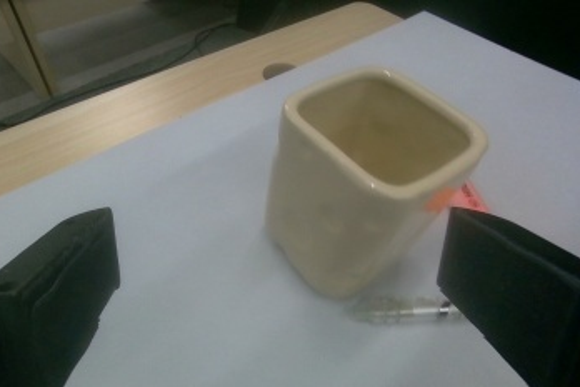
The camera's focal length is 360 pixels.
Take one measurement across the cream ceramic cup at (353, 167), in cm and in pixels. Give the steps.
Physical size ≈ 12.1 cm
Endpoints: (281, 247), (424, 89)
Size in pixels = sqrt((424 - 281)^2 + (247 - 89)^2) = 213 px
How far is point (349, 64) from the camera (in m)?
0.405
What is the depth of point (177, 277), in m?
0.234
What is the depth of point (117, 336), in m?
0.209
